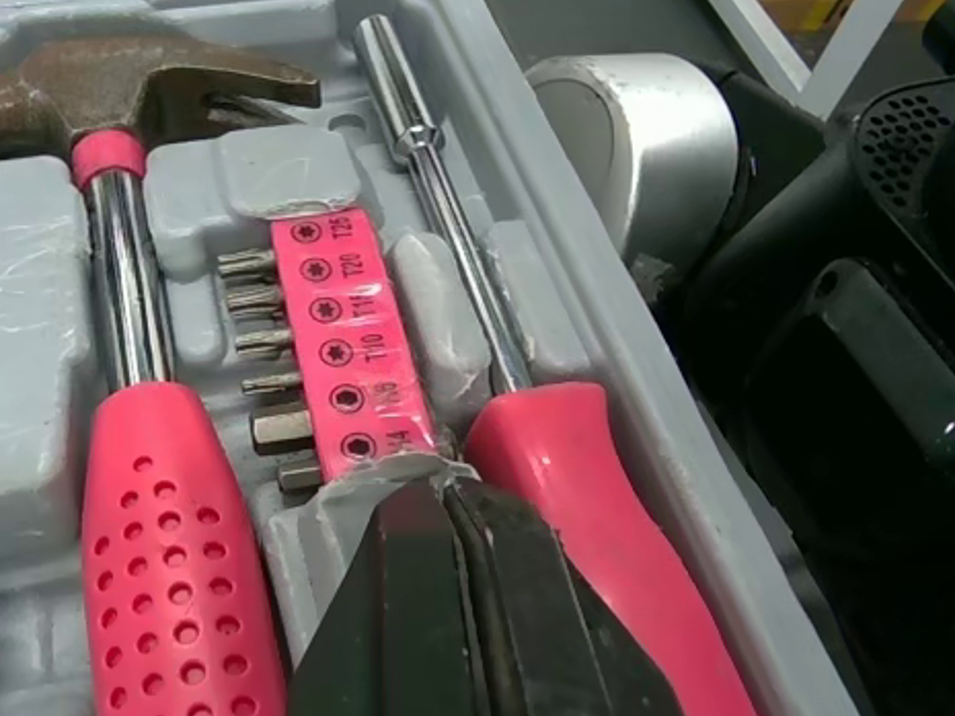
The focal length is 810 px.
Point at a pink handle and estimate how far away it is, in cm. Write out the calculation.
Position in the image: (185, 657)
Edge pixels: (93, 660), (275, 641)
Size in the image = √((275 − 93)² + (660 − 641)²) = 183 px
Physical size ≈ 2.1 cm
Depth = focal length × physical size ÷ size in the image = 810 × 2.1 ÷ 183 = 9.3 cm
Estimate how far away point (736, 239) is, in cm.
23.0
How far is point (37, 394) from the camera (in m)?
0.109
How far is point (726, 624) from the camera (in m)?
0.099
